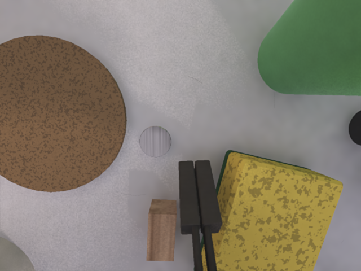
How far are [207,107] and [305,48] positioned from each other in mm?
62

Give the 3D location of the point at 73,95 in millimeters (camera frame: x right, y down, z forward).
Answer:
(-71, -27, 111)

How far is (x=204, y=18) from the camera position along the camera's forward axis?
112 millimetres

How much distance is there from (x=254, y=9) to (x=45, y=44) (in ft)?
0.455

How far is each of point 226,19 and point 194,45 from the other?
28 millimetres

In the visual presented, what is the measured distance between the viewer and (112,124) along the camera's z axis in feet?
0.373

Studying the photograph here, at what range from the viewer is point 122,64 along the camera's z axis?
0.372 ft

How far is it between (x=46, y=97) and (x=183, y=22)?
0.340ft

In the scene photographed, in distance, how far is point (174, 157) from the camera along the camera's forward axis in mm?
122

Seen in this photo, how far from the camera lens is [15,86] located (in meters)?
0.108

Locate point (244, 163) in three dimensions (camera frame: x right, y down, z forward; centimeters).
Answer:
(3.6, 1.6, 9.5)

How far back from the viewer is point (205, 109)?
119 millimetres

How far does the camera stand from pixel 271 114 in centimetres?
12.2

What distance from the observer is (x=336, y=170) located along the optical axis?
5.08 inches
